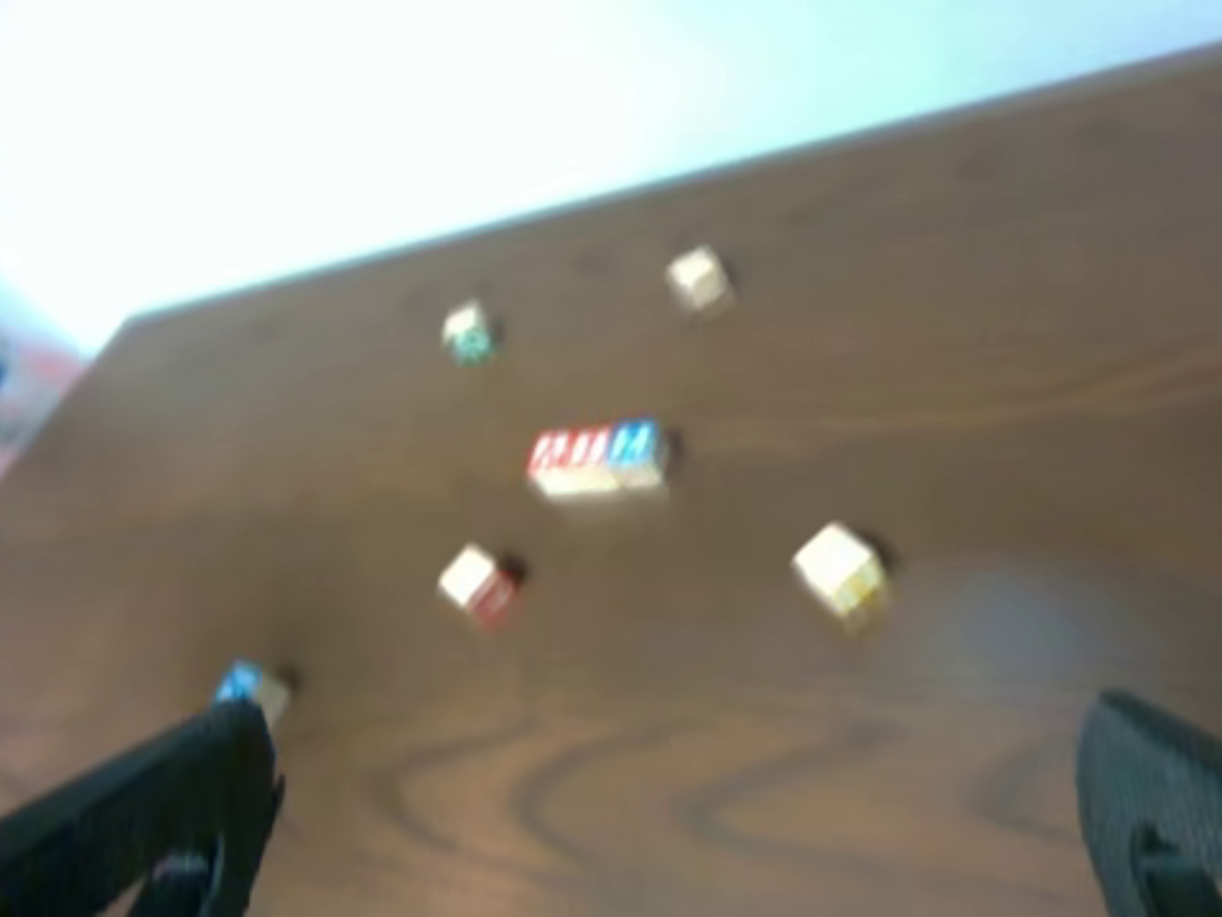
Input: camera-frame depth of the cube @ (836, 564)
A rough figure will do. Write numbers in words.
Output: forty-two centimetres
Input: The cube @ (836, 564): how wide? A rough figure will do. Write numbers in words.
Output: five centimetres
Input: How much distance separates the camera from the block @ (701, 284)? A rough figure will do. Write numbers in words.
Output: sixty-two centimetres
